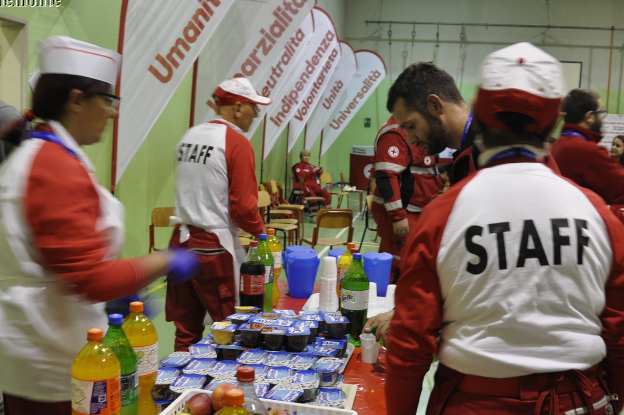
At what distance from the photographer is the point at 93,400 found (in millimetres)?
1175

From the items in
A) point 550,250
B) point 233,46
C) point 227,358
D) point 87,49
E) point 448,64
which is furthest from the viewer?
point 448,64

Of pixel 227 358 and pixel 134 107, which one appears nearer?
pixel 227 358

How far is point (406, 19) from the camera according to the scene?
16.4m

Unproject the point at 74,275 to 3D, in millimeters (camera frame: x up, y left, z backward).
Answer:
(-153, 533, -1239)

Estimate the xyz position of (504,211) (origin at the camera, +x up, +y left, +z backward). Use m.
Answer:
(-0.01, -0.39, -1.13)

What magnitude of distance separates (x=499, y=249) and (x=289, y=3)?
518 centimetres

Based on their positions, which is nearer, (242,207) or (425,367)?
(425,367)

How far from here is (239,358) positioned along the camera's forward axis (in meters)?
1.80

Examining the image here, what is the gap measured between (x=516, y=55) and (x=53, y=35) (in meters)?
4.89

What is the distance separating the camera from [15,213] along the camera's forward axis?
1287 mm

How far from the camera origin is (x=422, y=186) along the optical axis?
4375 millimetres

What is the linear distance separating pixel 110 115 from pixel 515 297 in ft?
3.74

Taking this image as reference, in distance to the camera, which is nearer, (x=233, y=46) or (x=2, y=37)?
(x=2, y=37)

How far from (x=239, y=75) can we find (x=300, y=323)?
3368 mm

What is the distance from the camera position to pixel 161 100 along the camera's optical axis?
397cm

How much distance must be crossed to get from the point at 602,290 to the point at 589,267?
0.09 meters

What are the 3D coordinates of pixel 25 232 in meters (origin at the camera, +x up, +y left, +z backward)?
(-0.06, 0.67, -1.28)

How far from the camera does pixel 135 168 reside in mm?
6119

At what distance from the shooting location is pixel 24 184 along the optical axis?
4.13ft

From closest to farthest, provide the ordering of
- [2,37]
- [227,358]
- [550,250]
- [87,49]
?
1. [550,250]
2. [87,49]
3. [227,358]
4. [2,37]

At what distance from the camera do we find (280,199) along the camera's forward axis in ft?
34.9

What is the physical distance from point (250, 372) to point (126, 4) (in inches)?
127
